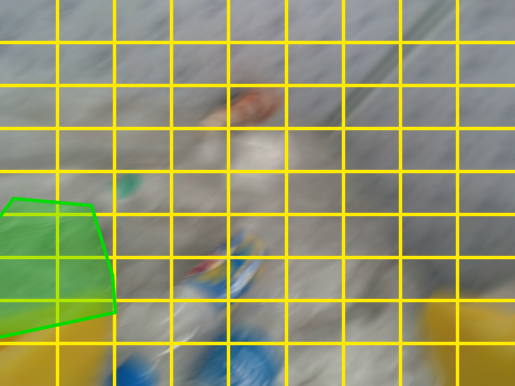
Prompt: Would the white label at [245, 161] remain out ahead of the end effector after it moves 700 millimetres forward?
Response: no

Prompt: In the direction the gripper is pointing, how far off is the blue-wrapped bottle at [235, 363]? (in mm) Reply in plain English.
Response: The remaining forward travel before the fingers are even with the blue-wrapped bottle at [235, 363] is 102 millimetres.

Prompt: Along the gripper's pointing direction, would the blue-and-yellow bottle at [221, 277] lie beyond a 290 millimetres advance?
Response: no

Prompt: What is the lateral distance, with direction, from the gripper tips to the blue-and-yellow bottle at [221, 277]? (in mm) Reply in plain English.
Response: The side offset from the fingertips to the blue-and-yellow bottle at [221, 277] works out to 40 millimetres left.

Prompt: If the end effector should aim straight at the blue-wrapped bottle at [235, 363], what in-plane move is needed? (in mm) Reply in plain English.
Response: The gripper is lined up with the blue-wrapped bottle at [235, 363] once it moves 24 millimetres left and 164 millimetres down.

